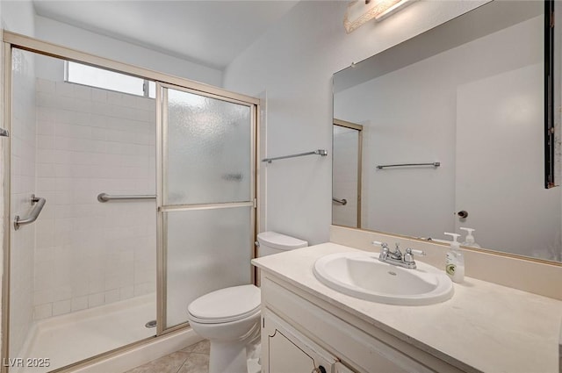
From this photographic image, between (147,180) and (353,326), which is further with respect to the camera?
(147,180)

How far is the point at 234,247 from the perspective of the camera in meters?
2.02

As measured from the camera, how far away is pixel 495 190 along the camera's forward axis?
2.92 feet

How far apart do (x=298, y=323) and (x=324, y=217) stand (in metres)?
0.75

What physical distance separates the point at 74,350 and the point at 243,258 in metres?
1.27

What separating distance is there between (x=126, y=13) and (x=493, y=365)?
8.73 ft

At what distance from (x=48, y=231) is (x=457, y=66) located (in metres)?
2.91

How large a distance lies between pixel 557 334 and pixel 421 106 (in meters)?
0.89

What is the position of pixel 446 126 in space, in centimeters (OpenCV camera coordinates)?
(69, -25, 101)

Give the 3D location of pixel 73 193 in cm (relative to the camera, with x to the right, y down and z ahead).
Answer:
(-177, 6, 206)

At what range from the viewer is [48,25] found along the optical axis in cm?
188

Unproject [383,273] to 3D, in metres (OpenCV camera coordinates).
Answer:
(0.43, 0.36, 1.01)

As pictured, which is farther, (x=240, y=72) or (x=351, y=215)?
(x=240, y=72)

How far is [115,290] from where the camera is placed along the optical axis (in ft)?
7.34

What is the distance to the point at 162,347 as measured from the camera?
1.65m

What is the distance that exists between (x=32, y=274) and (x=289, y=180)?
210 centimetres

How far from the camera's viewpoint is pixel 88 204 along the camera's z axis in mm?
2129

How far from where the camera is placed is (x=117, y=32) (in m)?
2.06

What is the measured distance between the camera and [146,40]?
2189 millimetres

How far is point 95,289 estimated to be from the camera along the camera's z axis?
215 cm

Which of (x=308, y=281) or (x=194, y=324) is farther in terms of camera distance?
(x=194, y=324)

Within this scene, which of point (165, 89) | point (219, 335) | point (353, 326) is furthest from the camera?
point (165, 89)

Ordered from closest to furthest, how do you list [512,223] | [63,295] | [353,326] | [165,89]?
[353,326] → [512,223] → [165,89] → [63,295]
